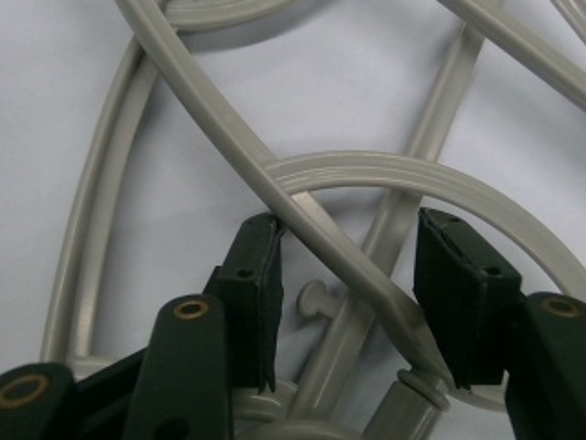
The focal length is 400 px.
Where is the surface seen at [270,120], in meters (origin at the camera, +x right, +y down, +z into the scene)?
(-0.007, -0.031, 0.123)

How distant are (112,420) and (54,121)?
8.9 cm

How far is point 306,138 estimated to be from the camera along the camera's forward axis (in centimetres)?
12.4

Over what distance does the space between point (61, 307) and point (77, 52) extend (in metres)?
0.08

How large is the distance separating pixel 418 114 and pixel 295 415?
0.10 meters

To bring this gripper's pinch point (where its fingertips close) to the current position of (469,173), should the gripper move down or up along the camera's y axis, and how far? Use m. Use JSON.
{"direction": "up", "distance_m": 0.021}

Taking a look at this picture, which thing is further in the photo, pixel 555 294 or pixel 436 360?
pixel 436 360

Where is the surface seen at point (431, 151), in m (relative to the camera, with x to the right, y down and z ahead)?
(0.039, -0.019, 0.111)

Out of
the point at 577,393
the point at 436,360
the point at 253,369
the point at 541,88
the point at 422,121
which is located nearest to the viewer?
the point at 577,393

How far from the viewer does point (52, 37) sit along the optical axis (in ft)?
0.39

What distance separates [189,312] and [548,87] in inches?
5.84

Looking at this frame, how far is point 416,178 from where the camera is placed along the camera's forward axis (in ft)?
0.33

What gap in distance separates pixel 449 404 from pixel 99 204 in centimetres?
9.5

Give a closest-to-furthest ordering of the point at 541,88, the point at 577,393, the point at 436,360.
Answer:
the point at 577,393 < the point at 436,360 < the point at 541,88

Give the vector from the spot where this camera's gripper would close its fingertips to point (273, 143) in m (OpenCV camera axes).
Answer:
(-0.020, -0.029, 0.005)

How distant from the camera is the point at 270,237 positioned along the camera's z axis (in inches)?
3.40

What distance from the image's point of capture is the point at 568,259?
0.11 meters

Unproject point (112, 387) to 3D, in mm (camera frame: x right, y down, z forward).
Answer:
(-28, 26, 63)

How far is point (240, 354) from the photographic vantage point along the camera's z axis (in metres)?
0.07

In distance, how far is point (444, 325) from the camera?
0.08m

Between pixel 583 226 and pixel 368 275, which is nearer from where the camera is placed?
pixel 368 275

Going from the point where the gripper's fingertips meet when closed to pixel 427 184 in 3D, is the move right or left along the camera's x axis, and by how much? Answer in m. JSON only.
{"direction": "right", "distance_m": 0.021}

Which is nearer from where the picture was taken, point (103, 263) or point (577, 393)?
point (577, 393)

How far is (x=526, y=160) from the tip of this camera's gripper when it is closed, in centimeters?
7.6

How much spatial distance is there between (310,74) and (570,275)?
0.10 meters

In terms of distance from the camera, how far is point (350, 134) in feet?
0.41

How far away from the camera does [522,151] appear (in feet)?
0.45
